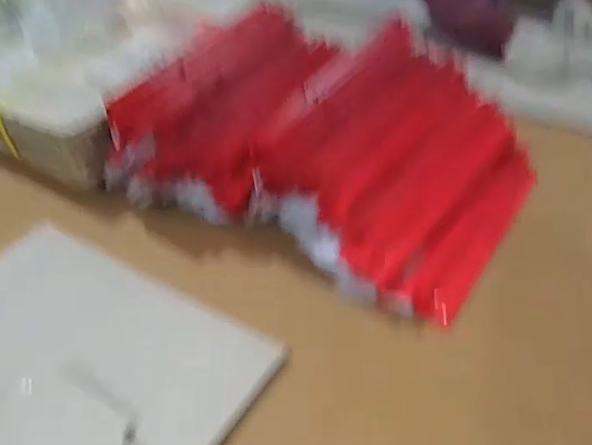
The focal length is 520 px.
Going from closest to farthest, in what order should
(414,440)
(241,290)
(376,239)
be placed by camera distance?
(414,440)
(376,239)
(241,290)

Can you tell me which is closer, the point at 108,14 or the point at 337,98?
the point at 337,98

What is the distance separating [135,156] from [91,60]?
198 mm

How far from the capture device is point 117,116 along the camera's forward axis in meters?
0.641

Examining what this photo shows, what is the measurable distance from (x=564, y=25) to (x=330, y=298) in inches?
33.50

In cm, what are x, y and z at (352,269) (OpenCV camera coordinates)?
(6.4, 5.3, 57.4)

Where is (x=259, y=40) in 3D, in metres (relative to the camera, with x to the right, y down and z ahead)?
(-0.051, -0.258, 0.760)

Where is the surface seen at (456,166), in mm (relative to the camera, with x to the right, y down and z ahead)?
(202, -71, 644)

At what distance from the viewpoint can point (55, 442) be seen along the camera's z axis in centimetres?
44.9

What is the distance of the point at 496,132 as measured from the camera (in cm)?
70.3

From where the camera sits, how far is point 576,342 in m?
0.550

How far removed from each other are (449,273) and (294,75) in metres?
0.332

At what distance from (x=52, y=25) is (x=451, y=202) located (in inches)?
23.47

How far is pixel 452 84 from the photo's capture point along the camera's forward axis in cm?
74.3

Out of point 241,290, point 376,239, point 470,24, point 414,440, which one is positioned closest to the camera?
point 414,440

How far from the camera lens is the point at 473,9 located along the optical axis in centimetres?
94.6

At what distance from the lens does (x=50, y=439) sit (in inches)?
17.72

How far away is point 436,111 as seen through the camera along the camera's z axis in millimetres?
693

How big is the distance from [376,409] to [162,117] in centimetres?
41.4

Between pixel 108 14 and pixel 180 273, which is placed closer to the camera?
pixel 180 273

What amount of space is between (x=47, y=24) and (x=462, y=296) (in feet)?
2.190

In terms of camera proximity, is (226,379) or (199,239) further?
(199,239)

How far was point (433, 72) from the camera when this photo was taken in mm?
742
